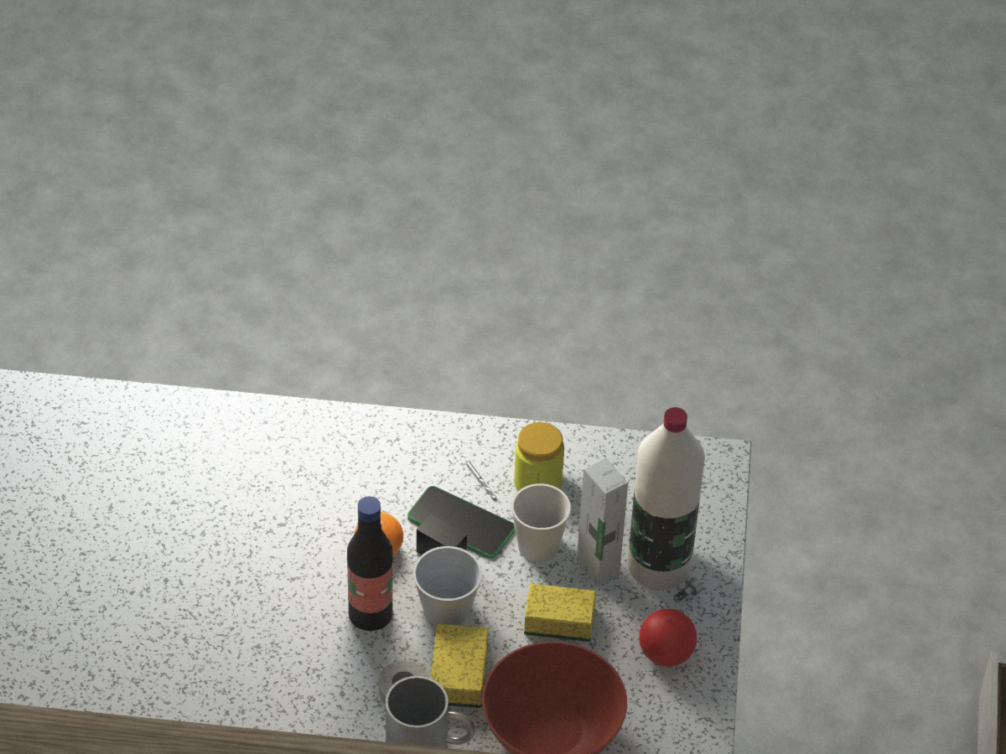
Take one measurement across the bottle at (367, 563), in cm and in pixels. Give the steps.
True size ≈ 5.9 cm
Endpoints: (347, 563), (392, 563)
Size in pixels = 392 − 347 = 45 px
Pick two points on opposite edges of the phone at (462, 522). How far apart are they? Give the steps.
True size ≈ 14.0 cm
Endpoints: (418, 501), (505, 542)
Size in pixels = √((505 − 418)² + (542 − 501)²) = 96 px
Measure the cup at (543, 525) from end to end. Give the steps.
True size ≈ 10.4 cm
Endpoints: (537, 483), (549, 559)
Size in pixels = √((549 − 537)² + (559 − 483)²) = 77 px
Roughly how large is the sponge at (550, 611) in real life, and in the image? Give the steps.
True size ≈ 9.0 cm
Endpoints: (526, 609), (593, 616)
Size in pixels = √((593 − 526)² + (616 − 609)²) = 67 px
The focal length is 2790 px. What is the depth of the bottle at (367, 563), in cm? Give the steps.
Distance = focal length × true size ÷ size in pixels = 2790 × 5.9 ÷ 45 = 365.8 cm
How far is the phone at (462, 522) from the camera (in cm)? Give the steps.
Distance = focal length × true size ÷ size in pixels = 2790 × 14.0 ÷ 96 = 406.9 cm
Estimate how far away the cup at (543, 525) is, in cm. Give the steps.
Distance = focal length × true size ÷ size in pixels = 2790 × 10.4 ÷ 77 = 376.8 cm
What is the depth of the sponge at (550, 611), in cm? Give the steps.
Distance = focal length × true size ÷ size in pixels = 2790 × 9.0 ÷ 67 = 374.8 cm
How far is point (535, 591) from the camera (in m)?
3.752
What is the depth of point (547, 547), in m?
3.805
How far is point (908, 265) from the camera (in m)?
5.109
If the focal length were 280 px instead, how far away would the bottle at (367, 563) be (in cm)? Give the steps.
Distance = focal length × true size ÷ size in pixels = 280 × 5.9 ÷ 45 = 36.7 cm
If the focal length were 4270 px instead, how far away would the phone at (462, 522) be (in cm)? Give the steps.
Distance = focal length × true size ÷ size in pixels = 4270 × 14.0 ÷ 96 = 622.7 cm
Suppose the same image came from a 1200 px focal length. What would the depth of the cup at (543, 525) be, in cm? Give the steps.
Distance = focal length × true size ÷ size in pixels = 1200 × 10.4 ÷ 77 = 162.1 cm
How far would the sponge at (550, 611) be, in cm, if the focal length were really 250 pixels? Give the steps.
Distance = focal length × true size ÷ size in pixels = 250 × 9.0 ÷ 67 = 33.6 cm
